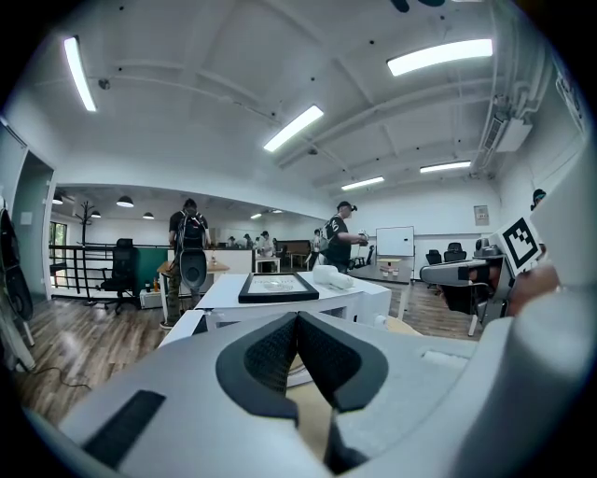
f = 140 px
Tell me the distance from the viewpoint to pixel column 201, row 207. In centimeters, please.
426 centimeters.
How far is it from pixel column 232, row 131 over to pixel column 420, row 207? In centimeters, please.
560 centimeters.
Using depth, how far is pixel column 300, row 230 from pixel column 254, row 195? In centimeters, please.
295 centimeters.
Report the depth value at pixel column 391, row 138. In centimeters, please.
234 centimeters.
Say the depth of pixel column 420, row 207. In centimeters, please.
355 centimeters.
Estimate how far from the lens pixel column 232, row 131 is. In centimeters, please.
258 centimeters.
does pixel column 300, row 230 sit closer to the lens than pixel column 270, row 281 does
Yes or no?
No.
